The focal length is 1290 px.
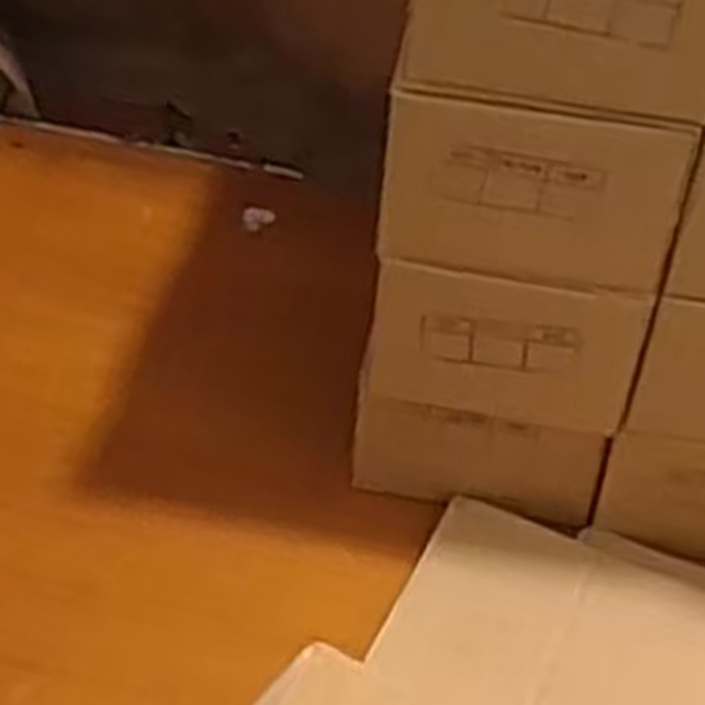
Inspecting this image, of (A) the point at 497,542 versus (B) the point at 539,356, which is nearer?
(B) the point at 539,356

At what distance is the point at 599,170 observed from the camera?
591mm

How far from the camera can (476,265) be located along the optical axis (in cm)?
63.7

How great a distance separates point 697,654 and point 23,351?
1.468 ft

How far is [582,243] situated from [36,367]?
1.242 feet

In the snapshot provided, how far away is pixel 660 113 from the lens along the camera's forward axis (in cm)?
56.7

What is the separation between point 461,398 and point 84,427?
0.25 metres

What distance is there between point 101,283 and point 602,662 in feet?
1.34

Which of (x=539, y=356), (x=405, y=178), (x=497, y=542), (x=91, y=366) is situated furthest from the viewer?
(x=91, y=366)

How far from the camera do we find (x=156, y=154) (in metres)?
1.04

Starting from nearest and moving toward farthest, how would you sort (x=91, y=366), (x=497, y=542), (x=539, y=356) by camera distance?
(x=539, y=356)
(x=497, y=542)
(x=91, y=366)

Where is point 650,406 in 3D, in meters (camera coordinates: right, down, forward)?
(0.159, 0.029, 0.694)

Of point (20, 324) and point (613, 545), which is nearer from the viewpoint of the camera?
point (613, 545)

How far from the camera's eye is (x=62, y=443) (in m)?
0.80

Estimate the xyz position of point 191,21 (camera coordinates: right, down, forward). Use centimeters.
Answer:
(-13.0, -26.8, 103.4)

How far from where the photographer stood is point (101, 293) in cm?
87.1

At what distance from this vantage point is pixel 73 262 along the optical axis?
34.92 inches

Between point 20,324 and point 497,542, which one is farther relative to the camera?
point 20,324

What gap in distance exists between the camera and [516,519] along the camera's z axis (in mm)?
760

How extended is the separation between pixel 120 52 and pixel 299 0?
0.533 feet

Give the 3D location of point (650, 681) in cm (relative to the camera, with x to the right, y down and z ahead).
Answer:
(16.1, 17.7, 71.0)

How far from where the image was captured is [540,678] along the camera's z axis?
708 millimetres

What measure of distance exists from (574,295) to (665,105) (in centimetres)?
11.6
